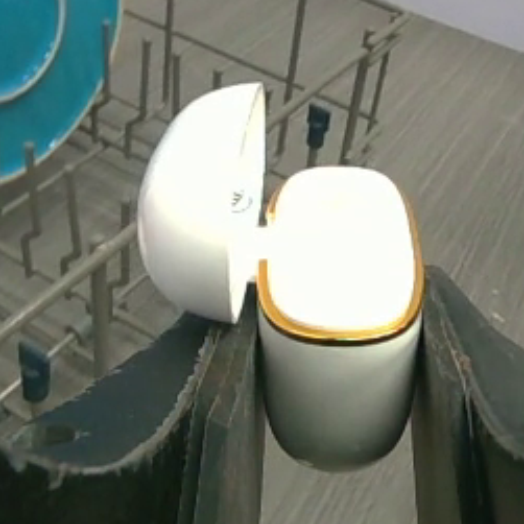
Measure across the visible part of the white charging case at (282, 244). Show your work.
Actual span ~ 5.2 cm
Opposite edges: (181, 113), (410, 408)
Apparent span = sqrt((410 - 181)**2 + (408 - 113)**2) = 373 px
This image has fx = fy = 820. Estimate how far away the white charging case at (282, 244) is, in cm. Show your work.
Depth = focal length * actual span / apparent span = 820 * 5.2 / 373 = 11.4 cm
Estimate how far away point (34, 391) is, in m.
0.268
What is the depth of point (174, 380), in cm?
8.9
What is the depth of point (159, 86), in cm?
62.0
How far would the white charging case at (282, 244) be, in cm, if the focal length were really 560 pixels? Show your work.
Depth = focal length * actual span / apparent span = 560 * 5.2 / 373 = 7.8 cm
